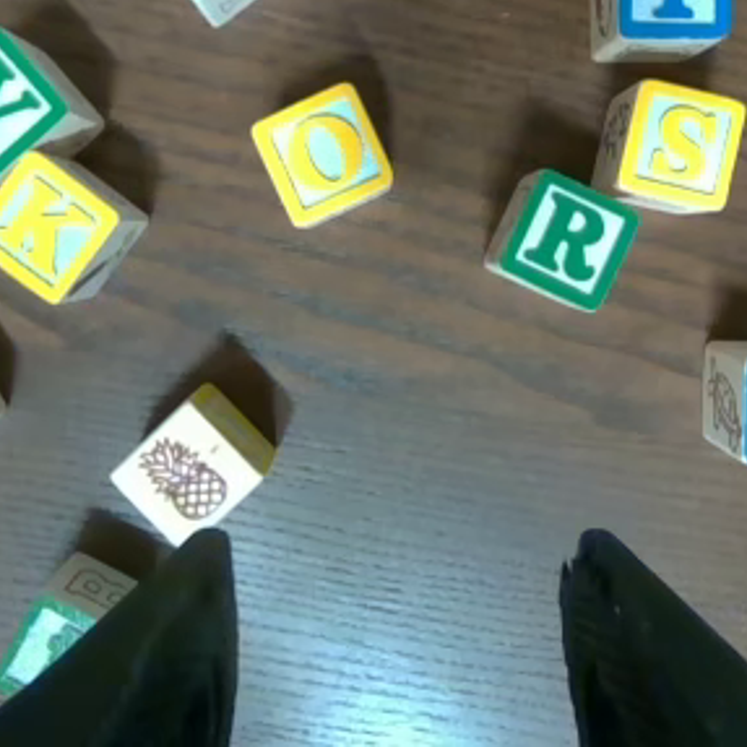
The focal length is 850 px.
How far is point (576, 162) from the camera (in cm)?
25.3
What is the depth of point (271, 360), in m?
0.254
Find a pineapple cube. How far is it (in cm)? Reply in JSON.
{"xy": [193, 461], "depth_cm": 22.4}
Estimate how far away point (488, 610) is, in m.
0.259
